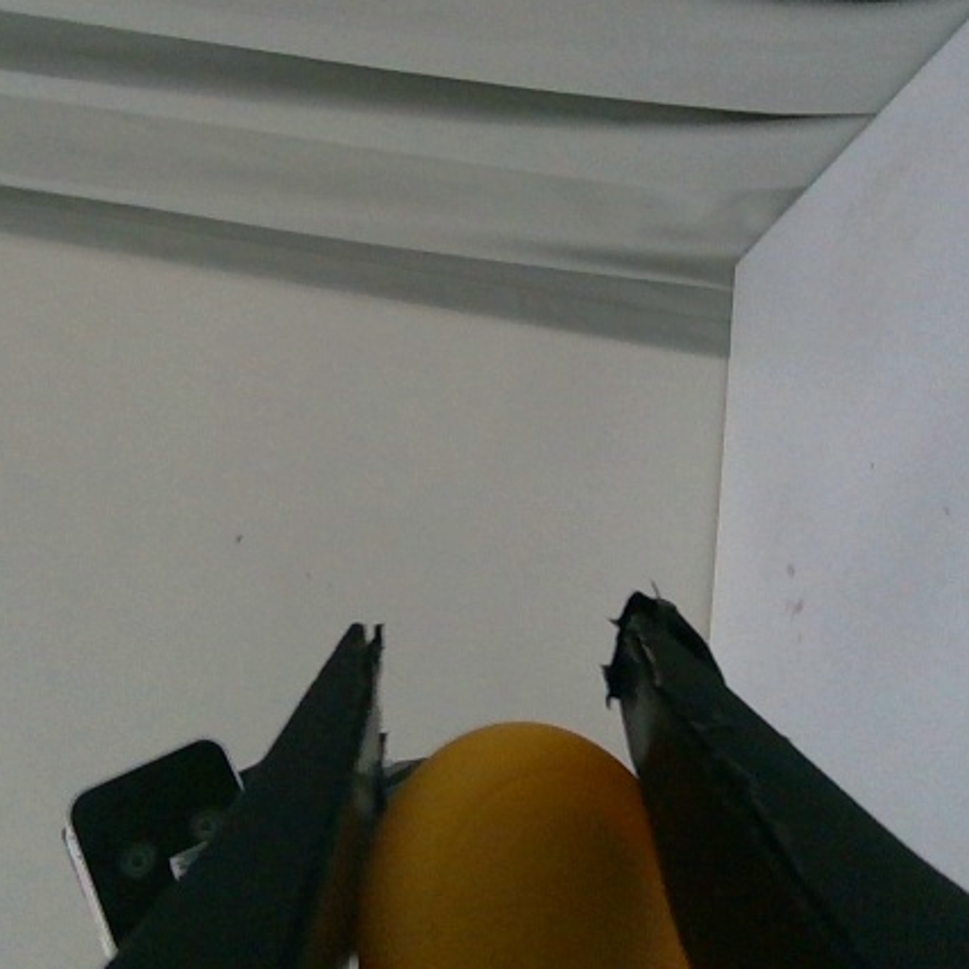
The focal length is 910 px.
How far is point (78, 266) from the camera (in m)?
0.853
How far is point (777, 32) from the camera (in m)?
0.532
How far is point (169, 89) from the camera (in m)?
0.629
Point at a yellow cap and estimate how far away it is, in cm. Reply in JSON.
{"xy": [520, 854], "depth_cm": 8.3}
